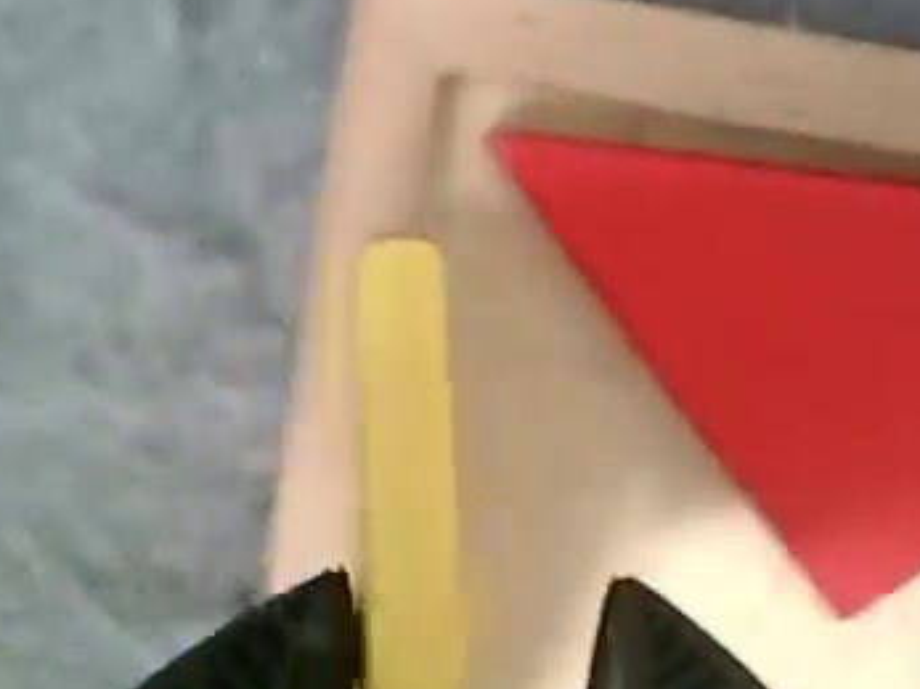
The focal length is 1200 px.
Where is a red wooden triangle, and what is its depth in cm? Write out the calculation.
Pixel: (900, 359)
Edges: (839, 610), (893, 184)
Span in pixels = √((893 − 839)² + (610 − 184)²) = 429 px
Physical span ≈ 4.7 cm
Distance = focal length × physical span / span in pixels = 1200 × 4.7 / 429 = 13.1 cm
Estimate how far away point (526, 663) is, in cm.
15.0
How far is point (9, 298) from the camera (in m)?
0.141
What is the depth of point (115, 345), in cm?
14.2
